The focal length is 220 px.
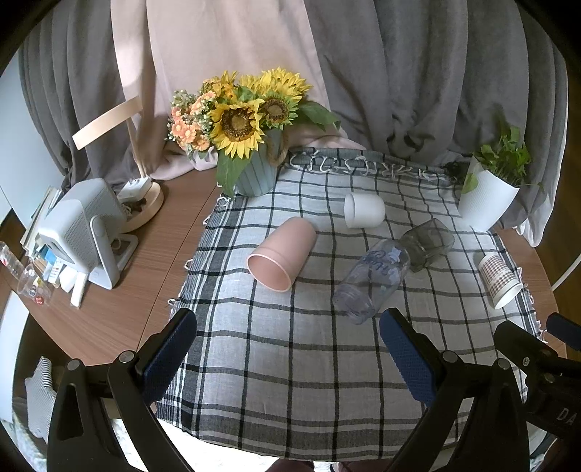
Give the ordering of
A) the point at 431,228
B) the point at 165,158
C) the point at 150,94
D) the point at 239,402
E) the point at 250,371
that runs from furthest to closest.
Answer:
the point at 165,158, the point at 150,94, the point at 431,228, the point at 250,371, the point at 239,402

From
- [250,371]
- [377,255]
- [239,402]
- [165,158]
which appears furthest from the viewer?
[165,158]

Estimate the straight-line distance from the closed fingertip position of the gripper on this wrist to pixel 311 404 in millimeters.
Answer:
191

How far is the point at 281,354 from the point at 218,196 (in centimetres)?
39.0

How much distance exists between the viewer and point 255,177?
447mm

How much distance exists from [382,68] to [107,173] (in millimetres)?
890

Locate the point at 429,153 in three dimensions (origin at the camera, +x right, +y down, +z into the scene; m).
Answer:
(0.363, -0.237, 0.451)

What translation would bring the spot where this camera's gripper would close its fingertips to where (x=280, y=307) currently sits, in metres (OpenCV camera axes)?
(-0.011, 0.054, 0.189)

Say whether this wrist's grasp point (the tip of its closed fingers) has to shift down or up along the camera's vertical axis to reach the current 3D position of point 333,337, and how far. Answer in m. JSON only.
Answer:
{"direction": "down", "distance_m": 0.090}

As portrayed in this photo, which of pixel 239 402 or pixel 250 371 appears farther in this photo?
pixel 250 371

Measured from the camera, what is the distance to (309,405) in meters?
0.23

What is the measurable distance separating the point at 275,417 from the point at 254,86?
19.15 inches

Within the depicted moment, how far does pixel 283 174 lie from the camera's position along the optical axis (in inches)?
21.41

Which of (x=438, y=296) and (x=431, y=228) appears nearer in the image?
(x=438, y=296)

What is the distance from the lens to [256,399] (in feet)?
0.77

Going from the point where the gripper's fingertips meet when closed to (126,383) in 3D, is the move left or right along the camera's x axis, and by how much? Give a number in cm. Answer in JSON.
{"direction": "left", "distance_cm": 5.3}

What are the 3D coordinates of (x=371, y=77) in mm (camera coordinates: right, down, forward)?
(176, -355, 345)

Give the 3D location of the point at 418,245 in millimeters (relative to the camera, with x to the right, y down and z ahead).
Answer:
(208, -1, 315)

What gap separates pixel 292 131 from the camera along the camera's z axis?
0.50 meters

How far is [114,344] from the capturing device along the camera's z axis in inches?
10.86

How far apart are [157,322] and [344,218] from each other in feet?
1.29

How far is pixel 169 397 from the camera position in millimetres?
227

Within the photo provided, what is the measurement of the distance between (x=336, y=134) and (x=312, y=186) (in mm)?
180

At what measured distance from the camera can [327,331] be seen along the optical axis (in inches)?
11.48

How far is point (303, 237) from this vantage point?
1.109ft

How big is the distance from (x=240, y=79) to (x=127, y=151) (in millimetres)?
550

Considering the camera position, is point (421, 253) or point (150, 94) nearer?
point (421, 253)
